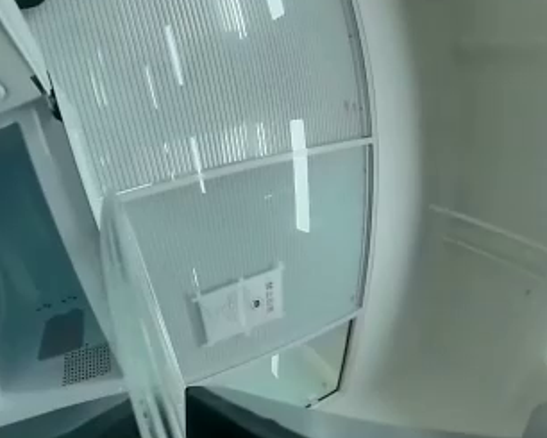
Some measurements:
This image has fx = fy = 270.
Of point [251, 142] and point [369, 106], is the latter farther from the camera?
Answer: yes
Tell me how far it is between point [392, 127] and point [177, 324].
Answer: 5.3 feet
Need to know the nearer one: point [285, 81] or point [379, 292].
Answer: point [285, 81]
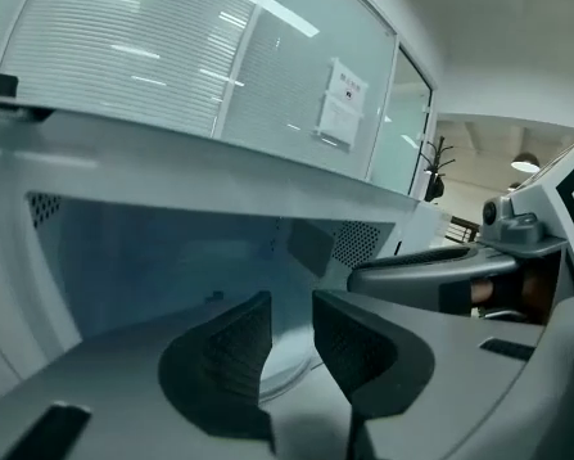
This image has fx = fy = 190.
Of point [139, 106] and point [289, 44], is the latter farther from the camera?
Answer: yes
Tell me how far it is between point [438, 193] and point [120, 102].
Answer: 7.7 feet
Need to know the nearer one: point [313, 127] or point [371, 217].
Answer: point [371, 217]
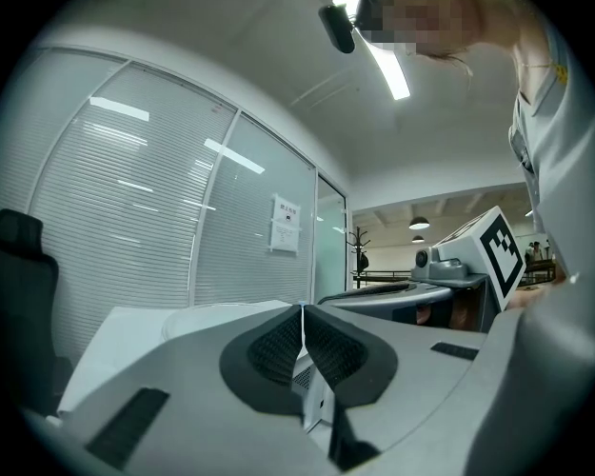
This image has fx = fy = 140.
Of point [278, 290] and point [360, 194], is the latter farther from the camera?
Answer: yes
Tell me how far it is between point [383, 205] and point [327, 121].
Answer: 5.2 feet
Need to know the nearer one: point [208, 181] or point [358, 278].
Answer: point [208, 181]
